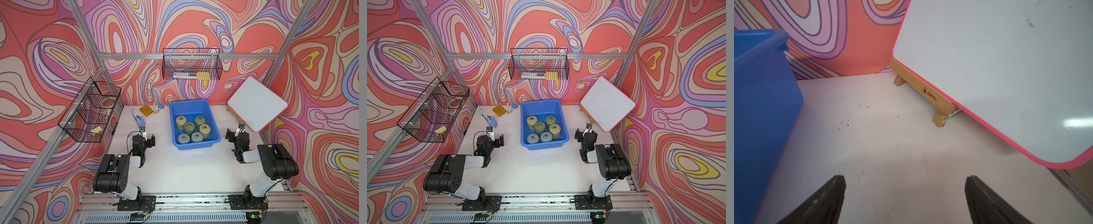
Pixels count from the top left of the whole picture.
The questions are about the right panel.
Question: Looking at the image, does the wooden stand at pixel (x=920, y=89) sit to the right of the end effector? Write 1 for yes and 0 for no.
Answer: 1

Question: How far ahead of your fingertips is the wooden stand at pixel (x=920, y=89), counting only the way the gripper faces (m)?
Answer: 0.175 m

